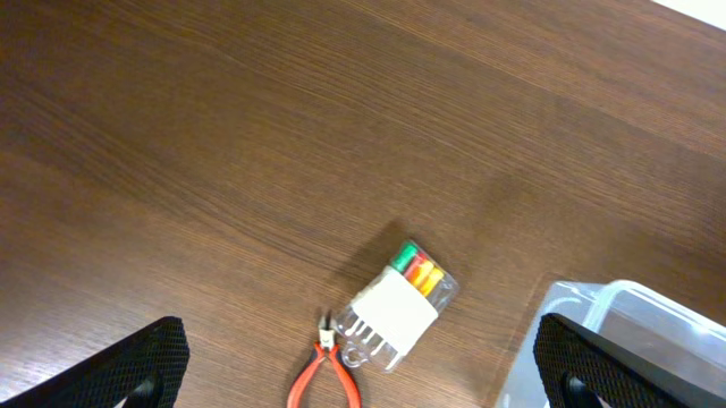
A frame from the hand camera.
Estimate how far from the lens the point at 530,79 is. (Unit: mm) The camera is 404 millimetres from the point at 530,79.
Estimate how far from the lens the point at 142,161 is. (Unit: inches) Roughly 14.7 inches from the viewpoint.
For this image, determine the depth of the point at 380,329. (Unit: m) It's about 0.333 metres away.
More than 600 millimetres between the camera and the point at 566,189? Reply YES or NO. NO
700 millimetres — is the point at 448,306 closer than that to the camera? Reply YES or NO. YES
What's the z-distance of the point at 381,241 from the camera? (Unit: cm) Approximately 37.7 centimetres.
